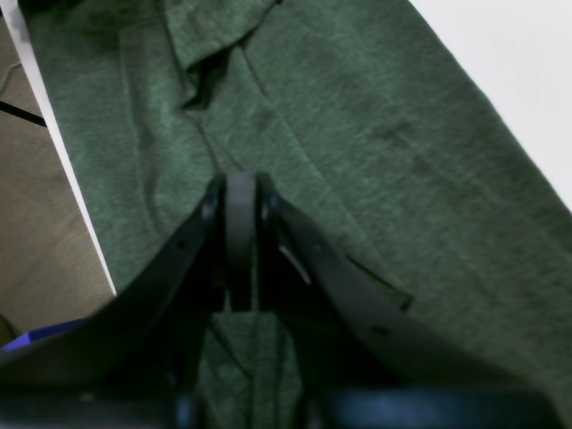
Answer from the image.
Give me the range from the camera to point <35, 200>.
1111 mm
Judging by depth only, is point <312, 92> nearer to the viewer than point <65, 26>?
Yes
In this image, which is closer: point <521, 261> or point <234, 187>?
Point <234, 187>
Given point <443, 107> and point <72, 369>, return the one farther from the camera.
Point <443, 107>
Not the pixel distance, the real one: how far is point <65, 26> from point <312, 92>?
166 mm
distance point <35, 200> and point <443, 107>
1365 mm
